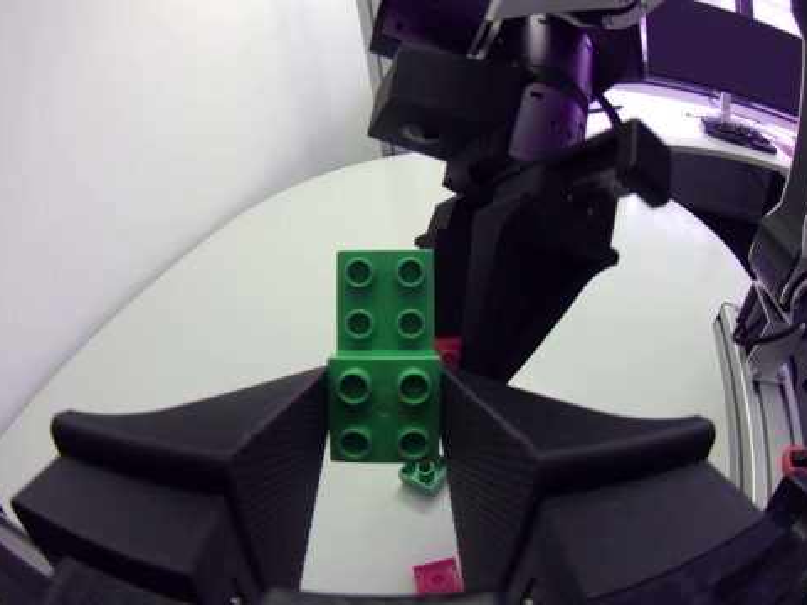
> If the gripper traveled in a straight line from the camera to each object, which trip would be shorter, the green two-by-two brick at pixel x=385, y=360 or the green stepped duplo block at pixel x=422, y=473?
the green two-by-two brick
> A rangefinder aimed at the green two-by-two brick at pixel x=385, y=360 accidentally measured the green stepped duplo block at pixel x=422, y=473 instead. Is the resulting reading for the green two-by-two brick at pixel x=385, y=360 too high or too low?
too high
